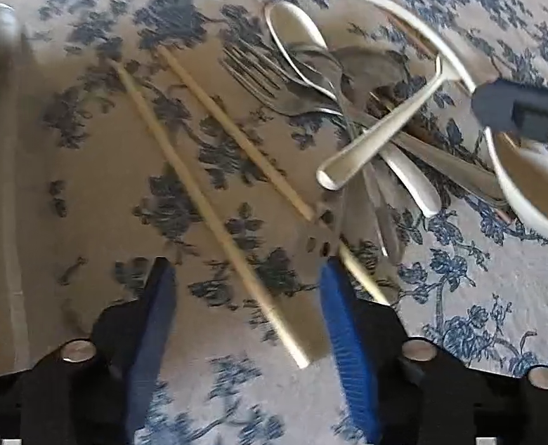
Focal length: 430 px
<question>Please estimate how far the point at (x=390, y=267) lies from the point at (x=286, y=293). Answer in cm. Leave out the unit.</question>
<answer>5.1</answer>
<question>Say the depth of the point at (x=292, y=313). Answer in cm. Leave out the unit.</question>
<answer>18.4</answer>
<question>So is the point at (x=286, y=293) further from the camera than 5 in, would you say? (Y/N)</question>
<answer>Y</answer>
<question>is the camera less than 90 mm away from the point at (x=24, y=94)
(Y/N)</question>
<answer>N</answer>
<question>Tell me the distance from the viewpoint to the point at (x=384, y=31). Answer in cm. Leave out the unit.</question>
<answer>27.3</answer>
